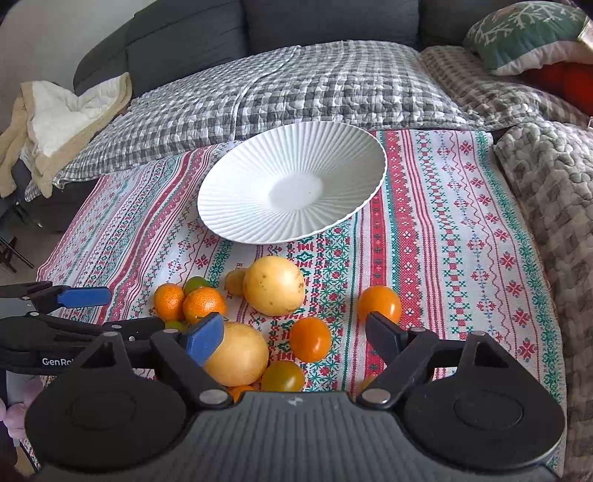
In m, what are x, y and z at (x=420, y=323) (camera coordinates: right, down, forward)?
(0.095, 0.054, 0.188)

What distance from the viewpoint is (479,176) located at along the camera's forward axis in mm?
264

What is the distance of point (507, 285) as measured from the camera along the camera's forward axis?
182mm

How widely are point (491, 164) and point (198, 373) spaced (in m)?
0.368

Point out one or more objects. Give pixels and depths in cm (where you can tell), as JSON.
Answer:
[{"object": "empty white ribbed plate", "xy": [293, 185], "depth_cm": 32.3}, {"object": "beige blanket", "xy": [56, 122]}]

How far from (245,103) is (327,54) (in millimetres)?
345

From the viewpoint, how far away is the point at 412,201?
0.872ft

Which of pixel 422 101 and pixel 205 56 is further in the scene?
pixel 205 56

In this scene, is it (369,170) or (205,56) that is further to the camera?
(205,56)

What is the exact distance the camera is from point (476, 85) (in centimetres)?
32.3

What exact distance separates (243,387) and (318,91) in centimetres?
41.2

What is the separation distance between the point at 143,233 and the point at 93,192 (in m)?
0.341

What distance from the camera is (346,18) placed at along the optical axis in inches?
22.52

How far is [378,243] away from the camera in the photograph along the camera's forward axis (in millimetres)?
238

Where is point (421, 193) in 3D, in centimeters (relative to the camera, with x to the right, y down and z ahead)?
(13.6, -6.3, 26.9)

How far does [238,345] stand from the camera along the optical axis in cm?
18.0

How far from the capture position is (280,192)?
0.322 m
